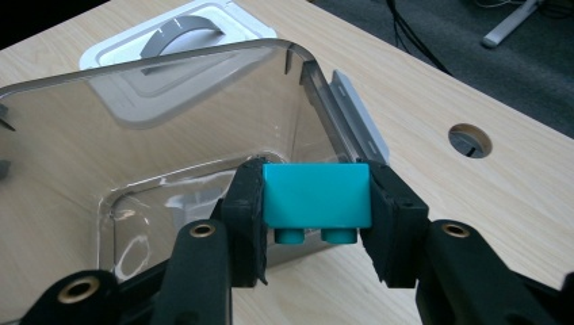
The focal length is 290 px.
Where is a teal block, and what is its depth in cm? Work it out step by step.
Pixel: (317, 192)
Endpoints: (316, 163), (316, 228)
Size in the image = 228 - 163 = 65 px
True size ≈ 1.9 cm
Depth = focal length × true size / size in the image = 290 × 1.9 / 65 = 8.5 cm
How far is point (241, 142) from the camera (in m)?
0.31
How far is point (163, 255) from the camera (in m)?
0.27
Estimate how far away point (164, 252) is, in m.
0.27
